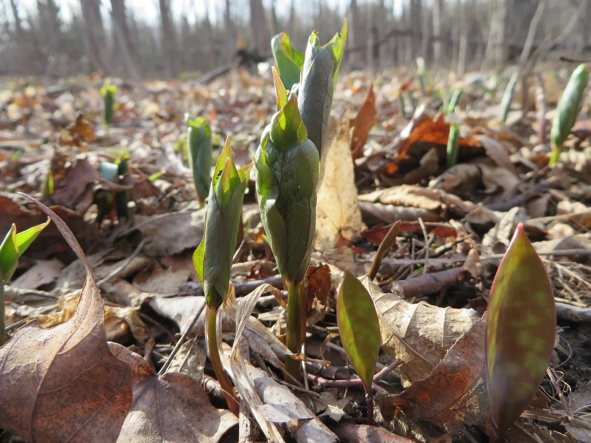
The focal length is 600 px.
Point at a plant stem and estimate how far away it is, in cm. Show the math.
Pixel: (218, 361)
Endpoints: (207, 307), (235, 415)
Span in the image = sqrt((235 - 207)^2 + (415 - 307)^2) = 112 px
Physical span ≈ 3.6 cm
Depth = focal length * physical span / span in the image = 600 * 3.6 / 112 = 19.3 cm
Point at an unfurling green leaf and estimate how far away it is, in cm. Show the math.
Pixel: (517, 331)
Endpoints: (499, 438), (522, 225)
Span in the image = sqrt((522 - 499)^2 + (438 - 225)^2) = 214 px
Physical span ≈ 5.6 cm
Depth = focal length * physical span / span in the image = 600 * 5.6 / 214 = 15.7 cm
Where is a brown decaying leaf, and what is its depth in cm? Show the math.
Pixel: (448, 389)
Endpoints: (386, 419), (484, 360)
Span in the image = sqrt((484 - 386)^2 + (419 - 360)^2) = 114 px
Physical span ≈ 3.5 cm
Depth = focal length * physical span / span in the image = 600 * 3.5 / 114 = 18.4 cm
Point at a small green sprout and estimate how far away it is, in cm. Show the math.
Pixel: (288, 205)
Endpoints: (273, 68), (295, 375)
Span in the image = sqrt((295 - 273)^2 + (375 - 68)^2) = 308 px
Physical span ≈ 9.0 cm
Depth = focal length * physical span / span in the image = 600 * 9.0 / 308 = 17.5 cm
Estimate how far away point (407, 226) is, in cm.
32.0
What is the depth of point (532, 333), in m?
0.155
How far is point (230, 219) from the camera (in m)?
0.178
